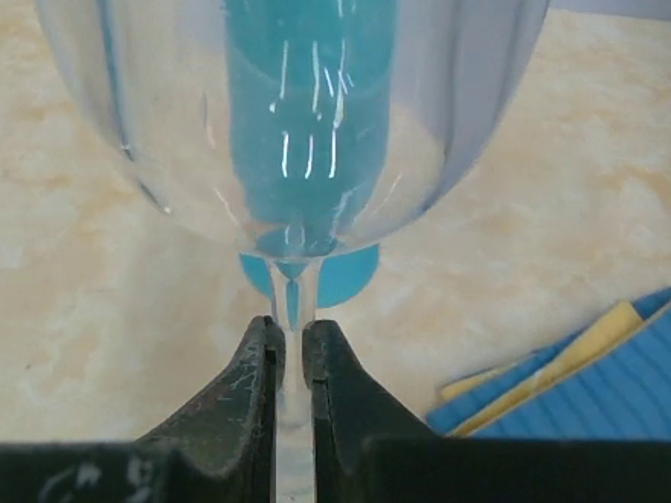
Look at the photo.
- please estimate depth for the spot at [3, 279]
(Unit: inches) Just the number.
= 11.8
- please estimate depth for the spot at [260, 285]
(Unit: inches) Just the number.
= 12.1
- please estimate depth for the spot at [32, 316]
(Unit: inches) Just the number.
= 11.4
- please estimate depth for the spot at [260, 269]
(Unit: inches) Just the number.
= 12.3
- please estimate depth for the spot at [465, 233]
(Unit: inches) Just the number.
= 13.1
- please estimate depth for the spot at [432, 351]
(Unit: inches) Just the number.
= 11.6
